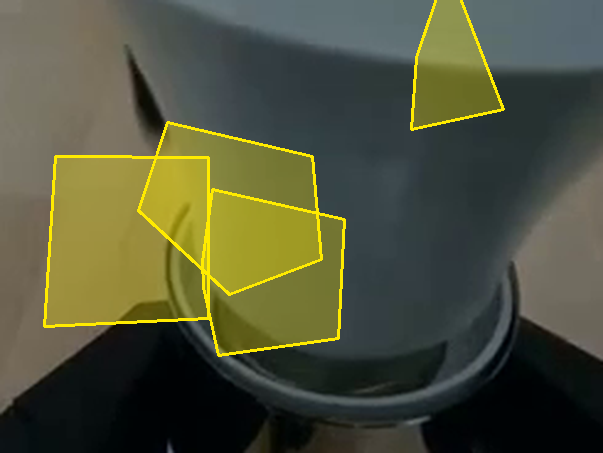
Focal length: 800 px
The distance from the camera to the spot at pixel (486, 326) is 4 in.
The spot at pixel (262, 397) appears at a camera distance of 3 in.
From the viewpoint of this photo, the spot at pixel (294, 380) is 3 in away.
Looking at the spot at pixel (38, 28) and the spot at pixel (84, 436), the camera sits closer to the spot at pixel (84, 436).
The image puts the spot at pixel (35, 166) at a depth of 8 in.
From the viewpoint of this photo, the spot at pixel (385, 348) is 3 in away.
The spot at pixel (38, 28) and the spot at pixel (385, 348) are 9 in apart.
